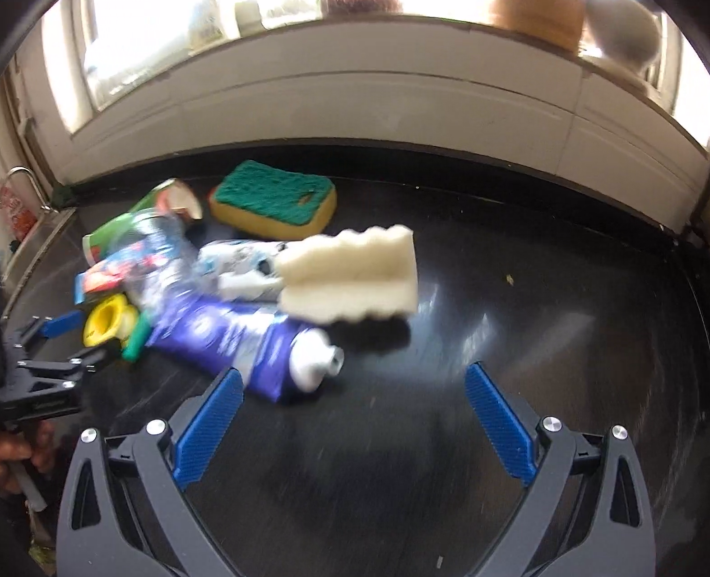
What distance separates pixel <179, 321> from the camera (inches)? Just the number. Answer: 6.7
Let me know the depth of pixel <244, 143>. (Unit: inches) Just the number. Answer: 11.1
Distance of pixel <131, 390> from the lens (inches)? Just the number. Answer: 5.8
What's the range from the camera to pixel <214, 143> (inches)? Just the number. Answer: 11.6
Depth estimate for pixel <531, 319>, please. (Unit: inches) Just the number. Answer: 6.5
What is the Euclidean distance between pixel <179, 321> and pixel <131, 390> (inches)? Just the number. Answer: 2.8
